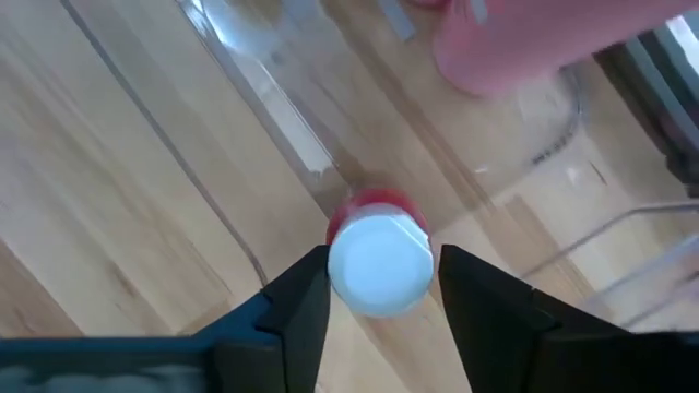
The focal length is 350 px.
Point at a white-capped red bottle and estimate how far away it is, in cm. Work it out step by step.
Location: (379, 257)
Edges: (329, 256), (431, 249)
Size in pixels = √((431 - 329)² + (256 - 249)²) = 102 px
Physical size ≈ 2.6 cm
Distance = focal length · physical size / size in pixels = 350 · 2.6 / 102 = 8.9 cm
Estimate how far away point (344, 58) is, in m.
0.182
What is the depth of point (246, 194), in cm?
19.3
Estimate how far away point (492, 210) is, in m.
0.190
